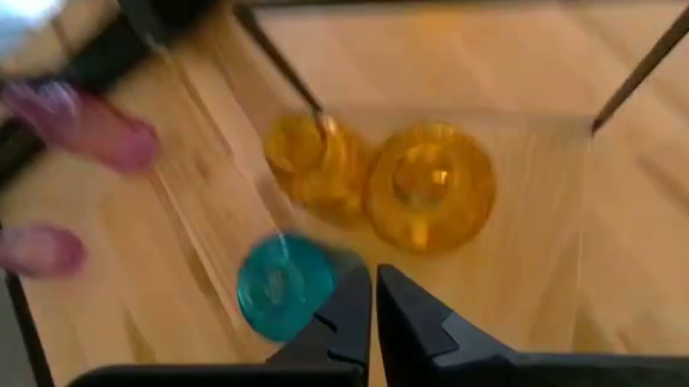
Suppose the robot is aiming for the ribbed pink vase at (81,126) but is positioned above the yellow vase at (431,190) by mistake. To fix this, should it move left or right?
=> left
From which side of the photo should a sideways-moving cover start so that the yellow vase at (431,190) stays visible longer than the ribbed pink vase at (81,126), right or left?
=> left
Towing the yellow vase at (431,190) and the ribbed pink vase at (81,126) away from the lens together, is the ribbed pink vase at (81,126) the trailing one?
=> no
